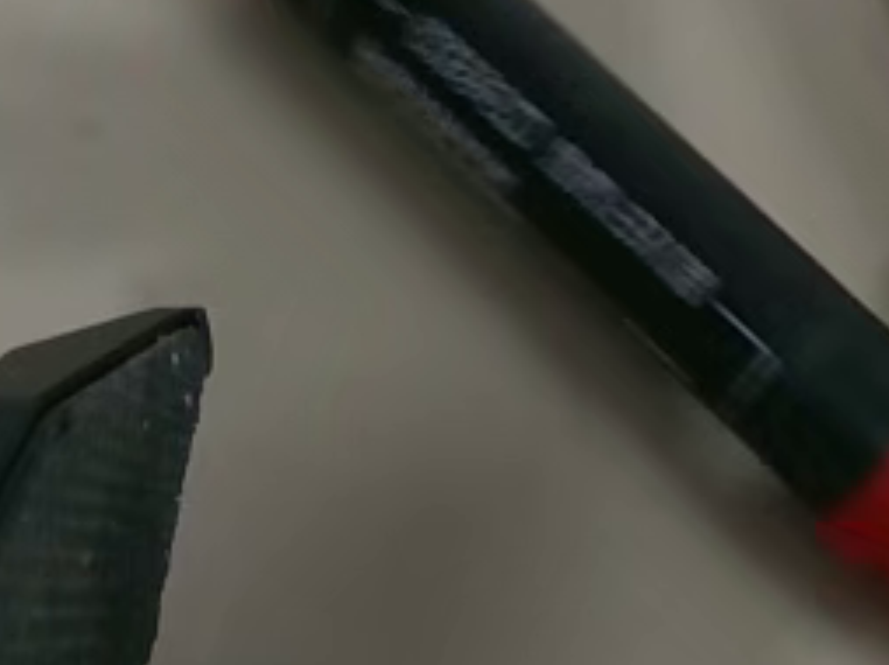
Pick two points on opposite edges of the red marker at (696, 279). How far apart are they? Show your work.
Physical span ≈ 1.7 cm
Edges: (644, 337), (761, 211)
Apparent span = sqrt((761 - 644)^2 + (337 - 211)^2) = 172 px
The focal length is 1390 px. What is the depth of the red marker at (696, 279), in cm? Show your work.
Distance from the camera = focal length * physical span / apparent span = 1390 * 1.7 / 172 = 13.7 cm
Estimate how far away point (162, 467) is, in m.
0.092
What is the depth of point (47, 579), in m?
0.071
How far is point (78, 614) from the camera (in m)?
0.075
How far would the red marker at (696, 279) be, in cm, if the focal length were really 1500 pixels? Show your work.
Distance from the camera = focal length * physical span / apparent span = 1500 * 1.7 / 172 = 14.8 cm
